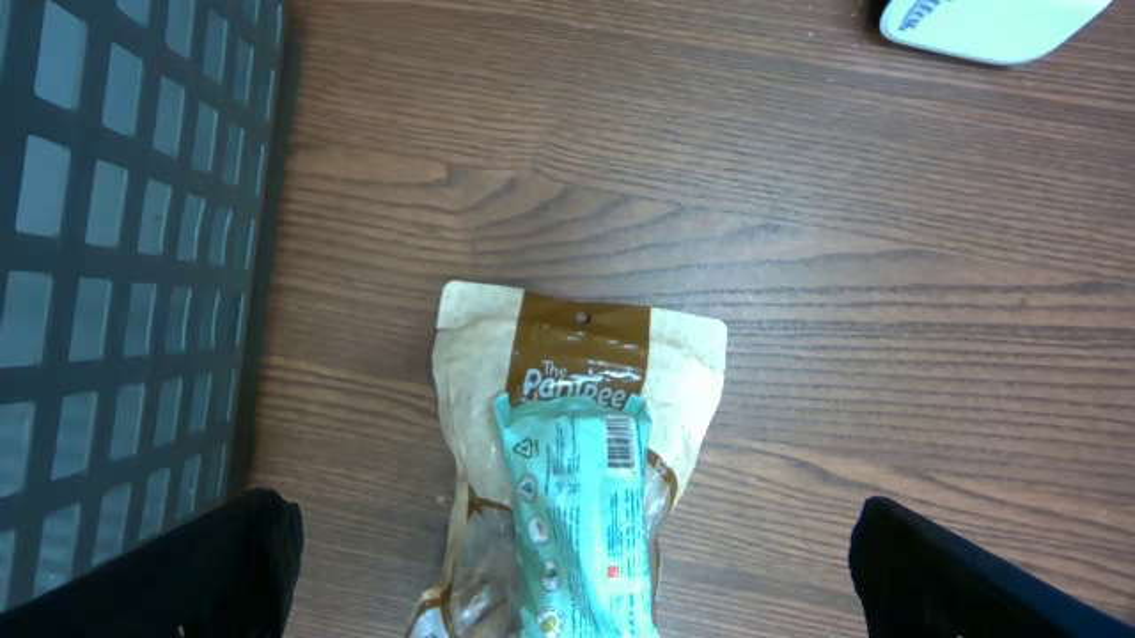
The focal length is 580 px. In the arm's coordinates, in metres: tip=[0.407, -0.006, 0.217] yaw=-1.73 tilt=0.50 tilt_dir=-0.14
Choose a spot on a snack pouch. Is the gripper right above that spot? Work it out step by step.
Snack pouch: at (586, 362)
Where the gripper would land: (569, 406)
Offset right in the image ≈ 0.008 m
Offset up in the image ≈ 0.021 m
Image right, in the arm's axes = (cos(yaw), sin(yaw)) = (cos(-1.73), sin(-1.73)) = (-0.159, -0.987)
Image up, in the arm's axes = (-sin(yaw), cos(yaw)) = (0.987, -0.159)
Move = offset right × image right + offset up × image up = 0.008 × (-0.159, -0.987) + 0.021 × (0.987, -0.159) = (0.019, -0.011) m
Goal = tip + move = (0.407, -0.006) + (0.019, -0.011) = (0.426, -0.017) m
Distance to move = √(0.019² + (-0.011)²) = 0.022 m
Lined up (within 0.02 m)? 0.022 ≥ 0.02, so no
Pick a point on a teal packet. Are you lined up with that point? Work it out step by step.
Teal packet: at (573, 440)
Where the gripper would land: (569, 406)
Offset right in the image ≈ 0.001 m
Offset up in the image ≈ -0.015 m
Image right, in the arm's axes = (cos(yaw), sin(yaw)) = (cos(-1.73), sin(-1.73)) = (-0.159, -0.987)
Image up, in the arm's axes = (-sin(yaw), cos(yaw)) = (0.987, -0.159)
Move = offset right × image right + offset up × image up = 0.001 × (-0.159, -0.987) + (-0.015) × (0.987, -0.159) = (-0.015, 0.001) m
Goal = tip + move = (0.407, -0.006) + (-0.015, 0.001) = (0.392, -0.005) m
Distance to move = √((-0.015)² + 0.001²) = 0.015 m
Lined up (within 0.02 m)? 0.015 < 0.02, so yes
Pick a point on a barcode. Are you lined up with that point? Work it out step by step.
Barcode: at (621, 424)
Where the gripper would land: (569, 406)
Offset right in the image ≈ 0.025 m
Offset up in the image ≈ -0.008 m
Image right, in the arm's axes = (cos(yaw), sin(yaw)) = (cos(-1.73), sin(-1.73)) = (-0.159, -0.987)
Image up, in the arm's axes = (-sin(yaw), cos(yaw)) = (0.987, -0.159)
Move = offset right × image right + offset up × image up = 0.025 × (-0.159, -0.987) + (-0.008) × (0.987, -0.159) = (-0.012, -0.023) m
Goal = tip + move = (0.407, -0.006) + (-0.012, -0.023) = (0.395, -0.029) m
Distance to move = √((-0.012)² + (-0.023)²) = 0.026 m
Lined up (within 0.02 m)? 0.026 ≥ 0.02, so no
